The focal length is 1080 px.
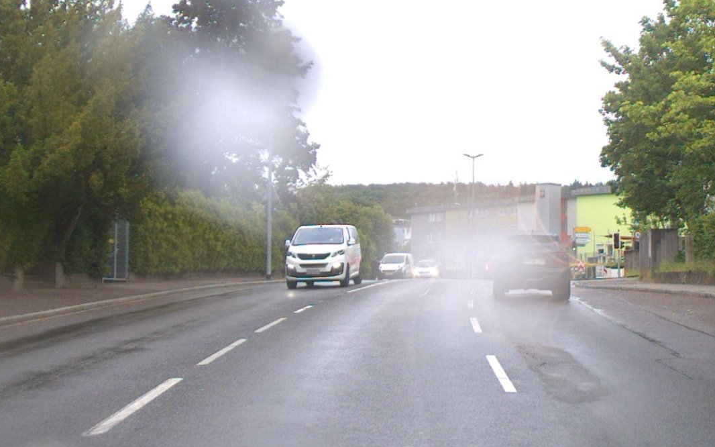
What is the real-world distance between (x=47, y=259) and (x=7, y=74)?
222 inches

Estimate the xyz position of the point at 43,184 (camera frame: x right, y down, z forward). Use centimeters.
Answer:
(-691, -82, 2445)

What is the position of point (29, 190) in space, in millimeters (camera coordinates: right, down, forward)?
(-7161, -693, 24293)

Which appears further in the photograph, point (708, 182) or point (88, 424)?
point (708, 182)

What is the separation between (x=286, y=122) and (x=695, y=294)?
98.5 ft

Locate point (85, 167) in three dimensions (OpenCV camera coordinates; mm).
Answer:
(-6242, -1226, 25456)

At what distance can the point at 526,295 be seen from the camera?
1055 inches

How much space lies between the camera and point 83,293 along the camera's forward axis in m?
27.4

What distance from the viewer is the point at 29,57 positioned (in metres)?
25.5

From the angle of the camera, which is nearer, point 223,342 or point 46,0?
point 223,342

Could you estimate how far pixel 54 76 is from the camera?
24718mm

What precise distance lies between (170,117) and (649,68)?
793 inches

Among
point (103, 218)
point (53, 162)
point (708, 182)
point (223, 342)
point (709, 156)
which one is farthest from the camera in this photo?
point (708, 182)

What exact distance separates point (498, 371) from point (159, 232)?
27.1 meters

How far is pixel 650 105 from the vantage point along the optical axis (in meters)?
38.5

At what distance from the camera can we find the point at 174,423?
8.35 metres

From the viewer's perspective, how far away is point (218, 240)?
44.5m

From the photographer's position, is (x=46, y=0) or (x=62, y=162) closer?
(x=62, y=162)

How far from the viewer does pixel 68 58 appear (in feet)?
81.1

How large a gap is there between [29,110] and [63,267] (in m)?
6.11

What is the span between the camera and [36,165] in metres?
25.6

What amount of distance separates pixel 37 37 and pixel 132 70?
257cm

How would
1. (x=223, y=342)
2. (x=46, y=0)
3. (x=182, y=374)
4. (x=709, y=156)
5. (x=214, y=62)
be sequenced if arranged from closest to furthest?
(x=182, y=374) → (x=223, y=342) → (x=46, y=0) → (x=709, y=156) → (x=214, y=62)
